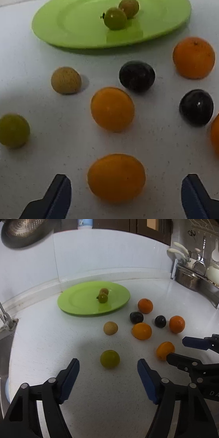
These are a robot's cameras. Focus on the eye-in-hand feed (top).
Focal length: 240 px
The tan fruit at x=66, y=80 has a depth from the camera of 20.8 cm.
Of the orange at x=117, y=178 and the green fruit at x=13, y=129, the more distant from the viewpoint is the green fruit.
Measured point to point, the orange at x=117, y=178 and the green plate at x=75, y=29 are 22.4 cm apart.
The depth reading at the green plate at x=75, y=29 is 29.8 cm.
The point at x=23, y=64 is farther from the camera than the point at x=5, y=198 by 11.4 cm.
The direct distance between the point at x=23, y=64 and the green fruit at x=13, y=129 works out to 12.2 cm.
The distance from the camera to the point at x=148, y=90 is 21.3 cm.
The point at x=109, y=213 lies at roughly 14.2 cm from the camera.
